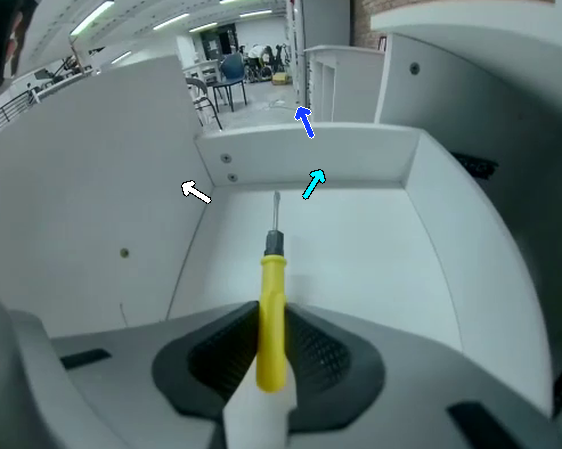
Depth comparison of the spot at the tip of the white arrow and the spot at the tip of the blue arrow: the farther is the spot at the tip of the blue arrow.
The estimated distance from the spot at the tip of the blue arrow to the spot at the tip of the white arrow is 2.402 m.
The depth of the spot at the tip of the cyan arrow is 0.220 m.
